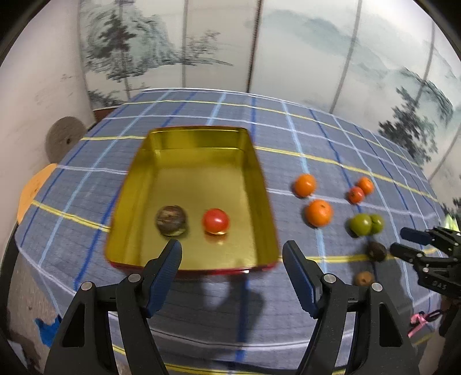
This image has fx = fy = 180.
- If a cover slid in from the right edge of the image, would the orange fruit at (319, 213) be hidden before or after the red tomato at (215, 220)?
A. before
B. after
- A. before
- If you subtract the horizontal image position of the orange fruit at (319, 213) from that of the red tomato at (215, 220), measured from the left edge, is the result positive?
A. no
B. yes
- A. no
